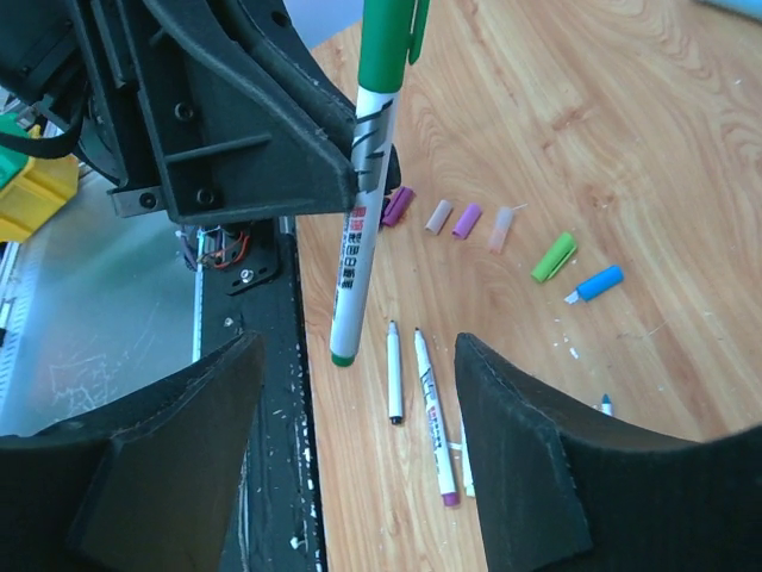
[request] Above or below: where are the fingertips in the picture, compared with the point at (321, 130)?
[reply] below
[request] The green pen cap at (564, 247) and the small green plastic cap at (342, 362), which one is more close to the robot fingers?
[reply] small green plastic cap
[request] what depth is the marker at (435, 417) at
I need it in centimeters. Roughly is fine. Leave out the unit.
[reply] 33
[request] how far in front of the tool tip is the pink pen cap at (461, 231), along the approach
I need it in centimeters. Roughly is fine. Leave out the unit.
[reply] 20
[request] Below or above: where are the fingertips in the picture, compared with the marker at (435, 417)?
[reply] above
